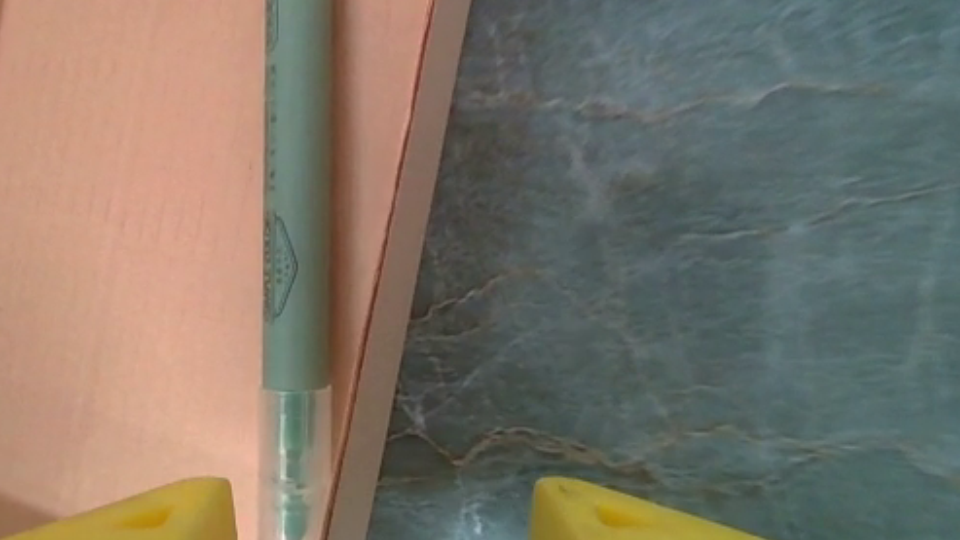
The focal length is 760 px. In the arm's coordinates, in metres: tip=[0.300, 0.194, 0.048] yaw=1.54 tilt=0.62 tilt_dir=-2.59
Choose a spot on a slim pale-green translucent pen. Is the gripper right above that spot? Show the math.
Slim pale-green translucent pen: pixel (291, 254)
Going straight down, the gripper lands at: (459, 448)
Gap right in the picture ≈ -0.027 m
Gap up in the picture ≈ 0.032 m
Picture right, in the arm's axes = (cos(yaw), sin(yaw)) = (cos(1.54), sin(1.54)) = (0.031, 1.000)
Picture up, in the arm's axes = (-sin(yaw), cos(yaw)) = (-1.000, 0.031)
Move = gap right · picture right + gap up · picture up = -0.027 · (0.031, 1.000) + 0.032 · (-1.000, 0.031) = (-0.033, -0.026) m
New position = tip + move = (0.300, 0.194) + (-0.033, -0.026) = (0.267, 0.168) m
Length of the move = √((-0.033)² + (-0.026)²) = 0.042 m
Lined up (within 0.02 m)? 0.042 ≥ 0.02, so no
